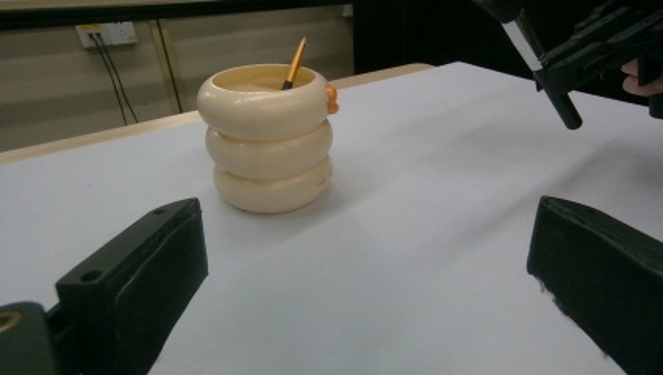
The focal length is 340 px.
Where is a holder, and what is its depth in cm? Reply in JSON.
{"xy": [266, 141], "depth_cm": 24.1}
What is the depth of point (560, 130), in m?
0.414
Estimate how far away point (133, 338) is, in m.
0.062
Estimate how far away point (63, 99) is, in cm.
117.9
